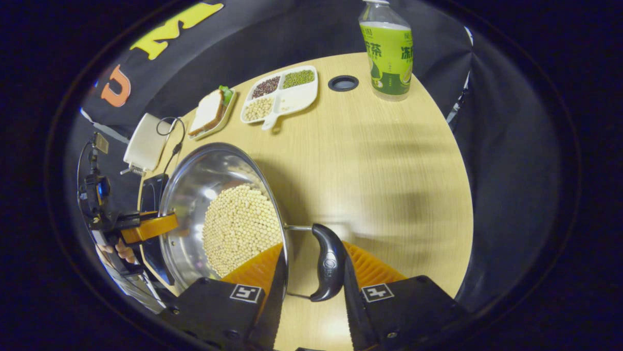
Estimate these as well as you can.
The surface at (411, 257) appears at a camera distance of 14.2 cm.
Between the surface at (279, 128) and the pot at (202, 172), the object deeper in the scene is the surface at (279, 128).
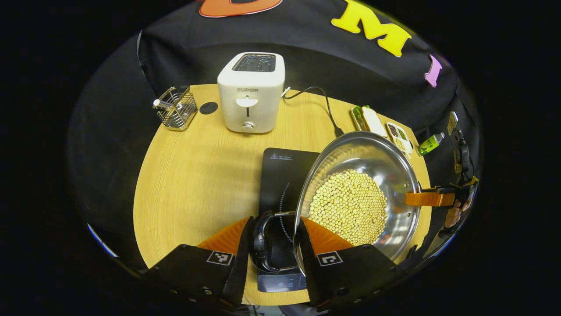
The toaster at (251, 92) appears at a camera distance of 21.0 cm.
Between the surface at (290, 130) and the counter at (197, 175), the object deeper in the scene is the surface at (290, 130).
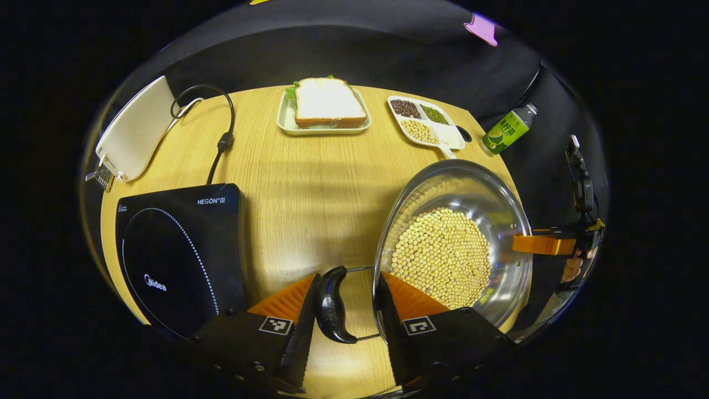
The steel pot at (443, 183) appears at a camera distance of 19.5 cm.
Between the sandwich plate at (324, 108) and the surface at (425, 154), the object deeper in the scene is the surface at (425, 154).
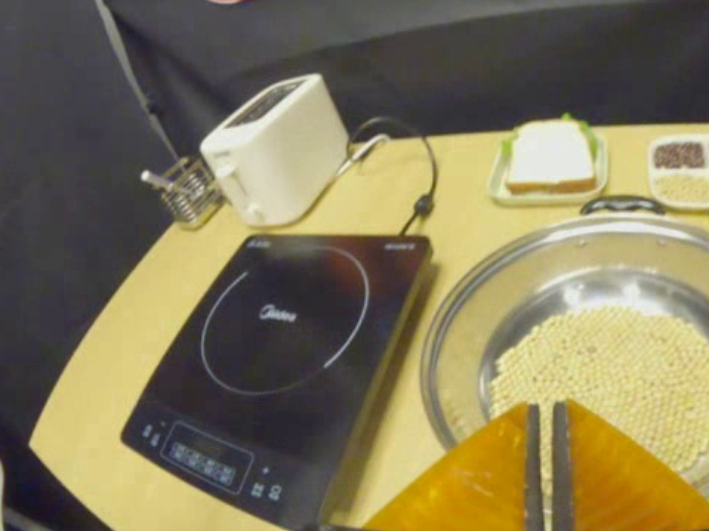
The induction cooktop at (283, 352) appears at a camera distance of 45.1 cm.
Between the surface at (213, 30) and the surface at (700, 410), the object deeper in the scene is the surface at (213, 30).
